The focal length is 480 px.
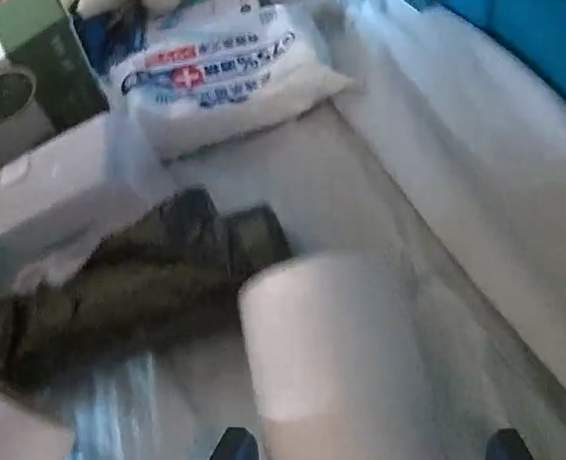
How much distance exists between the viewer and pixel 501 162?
0.454 feet

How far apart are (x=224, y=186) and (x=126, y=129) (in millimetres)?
43

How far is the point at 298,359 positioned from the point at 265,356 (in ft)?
0.033

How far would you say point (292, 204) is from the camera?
16.9cm

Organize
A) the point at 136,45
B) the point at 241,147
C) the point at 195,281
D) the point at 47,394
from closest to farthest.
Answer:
the point at 195,281 < the point at 47,394 < the point at 241,147 < the point at 136,45

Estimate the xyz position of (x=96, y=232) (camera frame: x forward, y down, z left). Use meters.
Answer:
(0.144, -0.001, 0.059)

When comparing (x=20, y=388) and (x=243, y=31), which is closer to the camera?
(x=20, y=388)

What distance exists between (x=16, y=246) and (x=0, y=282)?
1.8 cm

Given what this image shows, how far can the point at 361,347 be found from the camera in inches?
3.92

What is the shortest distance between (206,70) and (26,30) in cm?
7.7

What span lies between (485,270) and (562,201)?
32 millimetres

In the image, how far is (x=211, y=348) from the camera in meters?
0.149

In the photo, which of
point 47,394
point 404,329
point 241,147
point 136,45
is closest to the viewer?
point 404,329

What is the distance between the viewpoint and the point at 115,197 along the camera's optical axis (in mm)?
139

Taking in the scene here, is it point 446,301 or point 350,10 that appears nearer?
point 446,301

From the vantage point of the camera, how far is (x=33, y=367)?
0.466ft

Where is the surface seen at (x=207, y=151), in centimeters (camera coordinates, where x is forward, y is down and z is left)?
(19.0, -3.2, 3.1)

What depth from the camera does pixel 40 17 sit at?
156 mm

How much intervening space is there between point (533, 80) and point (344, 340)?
98mm

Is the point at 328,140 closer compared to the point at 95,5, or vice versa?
the point at 328,140

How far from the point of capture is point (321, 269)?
0.109 metres

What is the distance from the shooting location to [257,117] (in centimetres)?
18.4

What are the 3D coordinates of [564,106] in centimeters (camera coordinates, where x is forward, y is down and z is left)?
(12.1, -4.0, -8.0)
